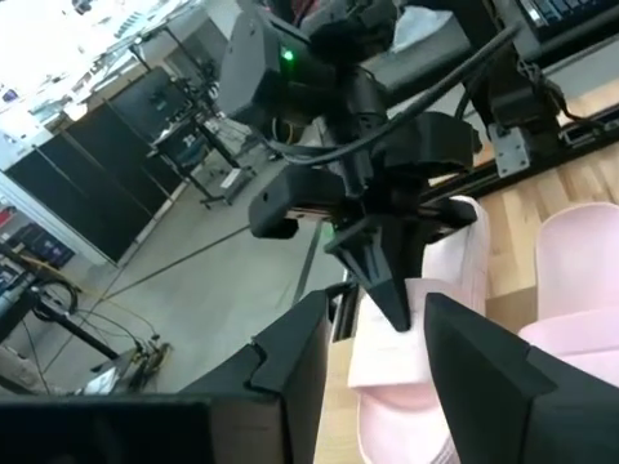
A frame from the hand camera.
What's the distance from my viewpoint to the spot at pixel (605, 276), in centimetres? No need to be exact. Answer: 27 cm or so.
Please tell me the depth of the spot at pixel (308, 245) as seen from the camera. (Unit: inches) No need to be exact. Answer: The camera is 108 in from the spot at pixel (308, 245).
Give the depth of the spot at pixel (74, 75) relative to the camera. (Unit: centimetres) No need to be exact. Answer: That's 445 cm.
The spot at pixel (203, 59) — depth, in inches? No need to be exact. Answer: Around 189 in.
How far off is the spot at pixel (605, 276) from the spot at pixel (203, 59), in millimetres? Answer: Best guess: 5135 mm.
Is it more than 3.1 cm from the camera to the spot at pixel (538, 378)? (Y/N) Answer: Y
